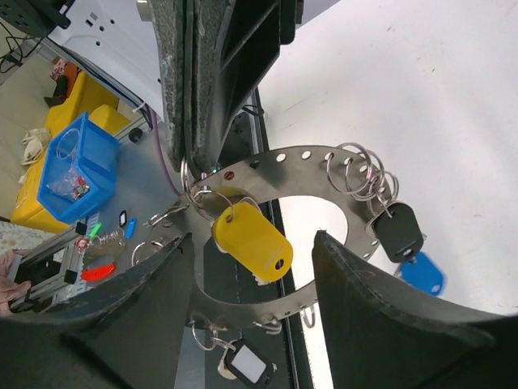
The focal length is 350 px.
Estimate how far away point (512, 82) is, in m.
0.416
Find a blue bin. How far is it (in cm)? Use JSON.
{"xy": [85, 143], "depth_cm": 83.7}
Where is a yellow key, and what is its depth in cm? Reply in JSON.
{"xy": [247, 237], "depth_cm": 15.5}
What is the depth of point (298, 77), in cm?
65.0
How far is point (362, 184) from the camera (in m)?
0.155
